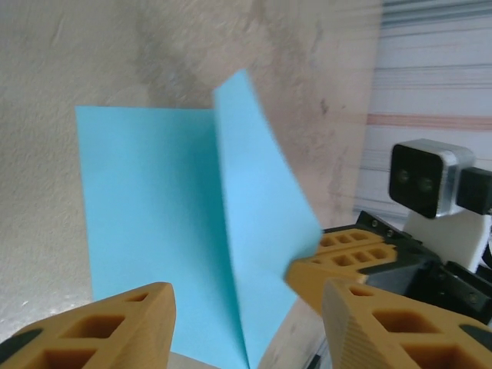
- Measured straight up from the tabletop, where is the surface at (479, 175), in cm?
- 15 centimeters.
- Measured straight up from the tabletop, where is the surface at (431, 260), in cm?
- 13 centimeters.
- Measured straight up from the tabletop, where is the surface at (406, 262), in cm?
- 12 centimeters.
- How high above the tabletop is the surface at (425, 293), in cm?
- 14 centimeters.
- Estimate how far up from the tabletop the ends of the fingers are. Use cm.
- 8 centimeters.
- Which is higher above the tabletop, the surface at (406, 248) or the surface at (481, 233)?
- The surface at (481, 233).
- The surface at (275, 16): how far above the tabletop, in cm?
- 0 centimeters.
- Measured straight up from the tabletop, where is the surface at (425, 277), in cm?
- 13 centimeters.
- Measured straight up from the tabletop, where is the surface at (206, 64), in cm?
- 0 centimeters.
